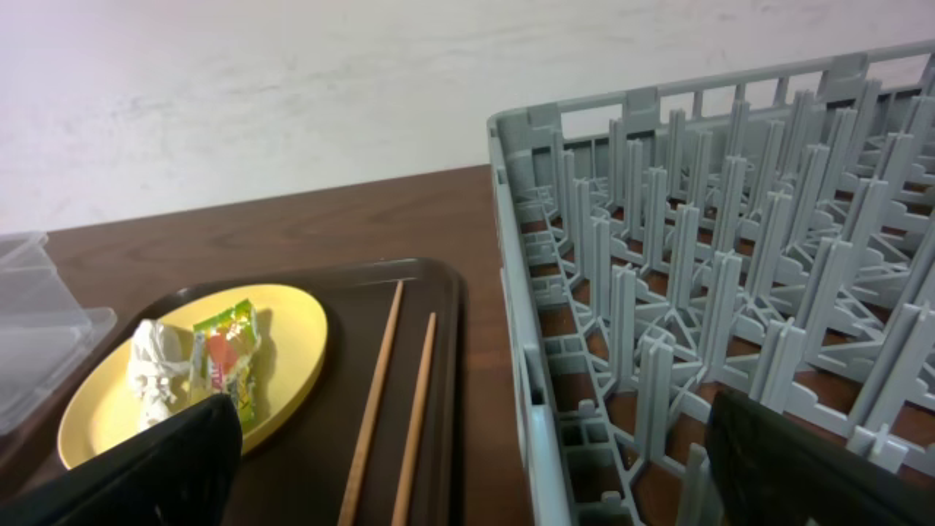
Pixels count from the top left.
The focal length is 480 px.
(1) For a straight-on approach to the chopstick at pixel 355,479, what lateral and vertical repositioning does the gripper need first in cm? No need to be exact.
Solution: Left 6 cm / down 15 cm.
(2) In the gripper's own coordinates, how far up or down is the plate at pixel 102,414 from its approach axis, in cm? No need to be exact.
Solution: Down 17 cm.
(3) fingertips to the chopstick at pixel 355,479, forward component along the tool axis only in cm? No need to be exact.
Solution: About 12 cm.
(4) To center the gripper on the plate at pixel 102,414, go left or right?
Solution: Left.
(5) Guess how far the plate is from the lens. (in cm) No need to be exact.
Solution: About 34 cm.
